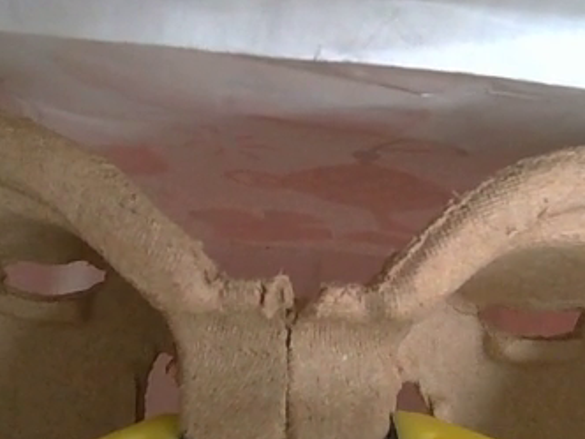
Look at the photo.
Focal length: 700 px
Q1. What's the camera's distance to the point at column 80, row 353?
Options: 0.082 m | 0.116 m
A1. 0.116 m

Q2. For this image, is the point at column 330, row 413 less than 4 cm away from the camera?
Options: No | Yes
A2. No

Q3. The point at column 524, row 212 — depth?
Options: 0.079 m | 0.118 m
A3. 0.079 m

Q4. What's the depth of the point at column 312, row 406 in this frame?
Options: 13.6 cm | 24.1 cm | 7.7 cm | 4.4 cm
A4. 7.7 cm

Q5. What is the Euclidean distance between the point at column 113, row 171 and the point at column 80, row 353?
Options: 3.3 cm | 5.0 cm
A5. 5.0 cm

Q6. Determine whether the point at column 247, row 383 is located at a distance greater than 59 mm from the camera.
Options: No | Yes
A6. Yes

